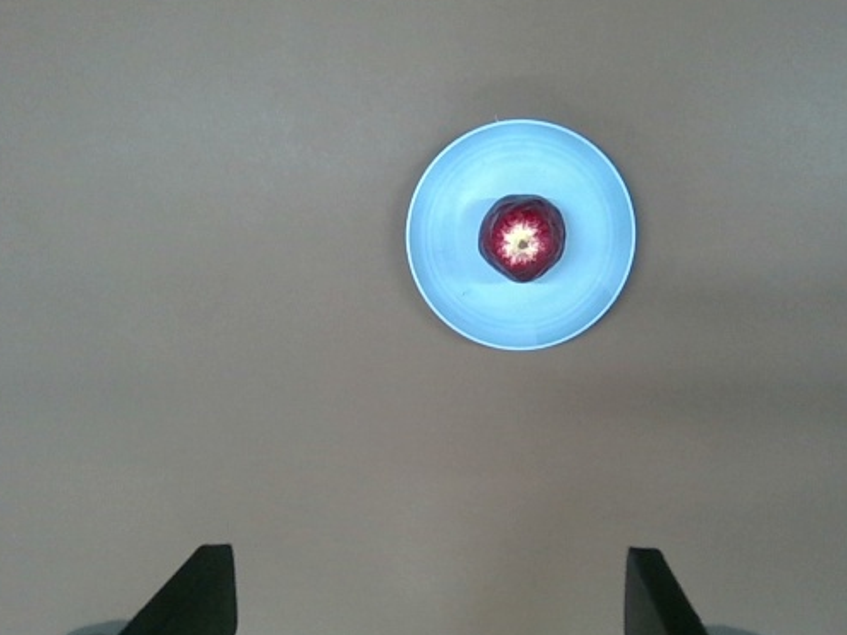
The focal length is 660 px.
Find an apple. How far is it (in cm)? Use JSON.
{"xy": [521, 239], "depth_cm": 51.9}
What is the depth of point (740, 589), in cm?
66.0
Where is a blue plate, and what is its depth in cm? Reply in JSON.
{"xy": [513, 157], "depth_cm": 58.1}
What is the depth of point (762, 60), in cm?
55.9
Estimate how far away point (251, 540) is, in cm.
68.1
